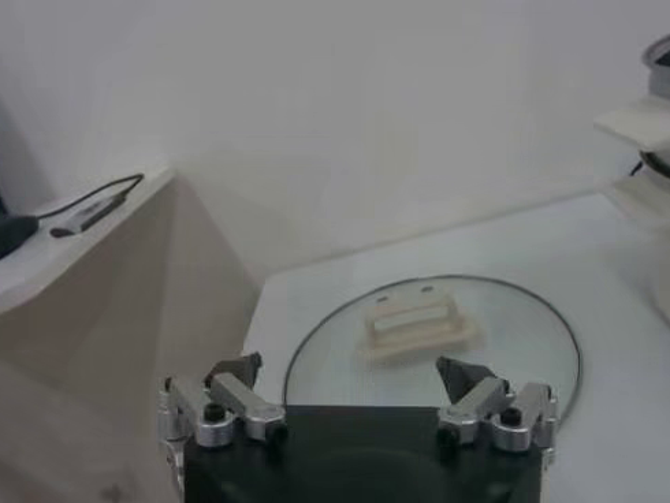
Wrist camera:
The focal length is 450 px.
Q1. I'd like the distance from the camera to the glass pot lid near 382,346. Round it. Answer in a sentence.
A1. From the viewpoint of this photo, the glass pot lid near 382,346 is 42 cm away.

